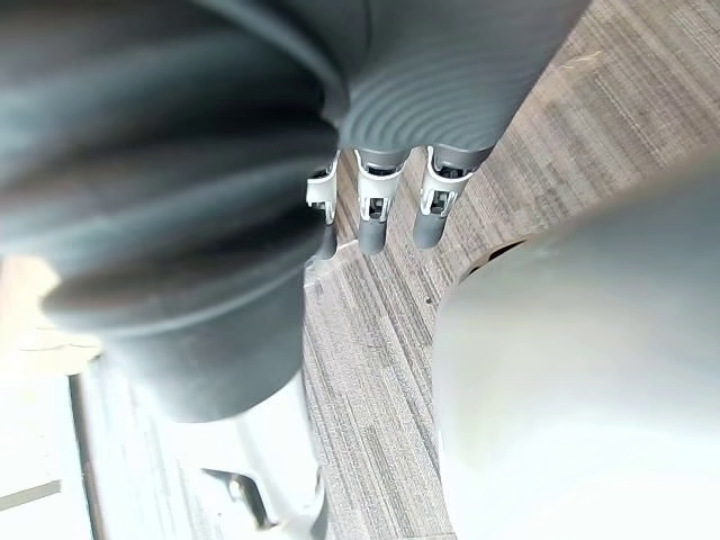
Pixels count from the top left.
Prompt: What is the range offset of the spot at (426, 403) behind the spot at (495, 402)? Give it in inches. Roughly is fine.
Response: It's 20 in farther away.

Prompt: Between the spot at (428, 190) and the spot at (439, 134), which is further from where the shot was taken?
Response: The spot at (428, 190), by depth.

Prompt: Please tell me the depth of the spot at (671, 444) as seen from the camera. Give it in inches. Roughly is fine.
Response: It's 3 in away.

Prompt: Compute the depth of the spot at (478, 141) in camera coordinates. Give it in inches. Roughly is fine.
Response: Approximately 4 in.

